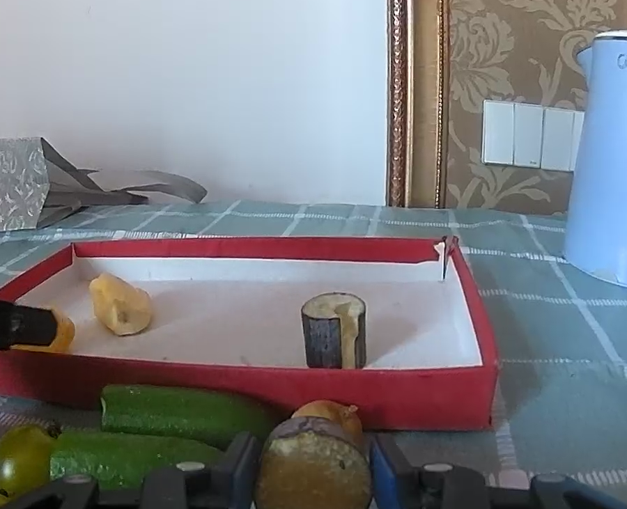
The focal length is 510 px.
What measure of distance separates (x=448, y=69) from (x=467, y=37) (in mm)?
56

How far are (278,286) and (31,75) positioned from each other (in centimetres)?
79.0

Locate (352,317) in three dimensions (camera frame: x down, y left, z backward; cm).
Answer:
(3.3, -2.0, -26.8)

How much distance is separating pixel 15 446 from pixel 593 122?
50.7cm

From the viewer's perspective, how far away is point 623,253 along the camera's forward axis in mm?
408

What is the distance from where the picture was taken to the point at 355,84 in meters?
0.79

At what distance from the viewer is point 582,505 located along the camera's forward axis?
7.2cm

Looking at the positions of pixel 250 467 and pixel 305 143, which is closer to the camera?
pixel 250 467

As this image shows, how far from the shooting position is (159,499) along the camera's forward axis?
0.08 metres

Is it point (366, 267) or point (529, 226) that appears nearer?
point (366, 267)

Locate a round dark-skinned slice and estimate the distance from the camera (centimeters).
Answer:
(314,483), 11.3 centimeters

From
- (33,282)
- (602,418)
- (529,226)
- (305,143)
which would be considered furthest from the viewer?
(305,143)

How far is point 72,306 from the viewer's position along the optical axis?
1.203 feet

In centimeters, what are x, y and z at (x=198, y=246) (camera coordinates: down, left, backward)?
(-0.7, 9.2, -41.1)

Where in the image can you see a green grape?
(21,455)

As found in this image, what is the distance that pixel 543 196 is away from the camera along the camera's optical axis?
70.0cm

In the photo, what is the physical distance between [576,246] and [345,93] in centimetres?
46.3

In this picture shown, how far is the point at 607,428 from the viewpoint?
22.2 centimetres

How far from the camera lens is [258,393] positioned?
0.22 meters
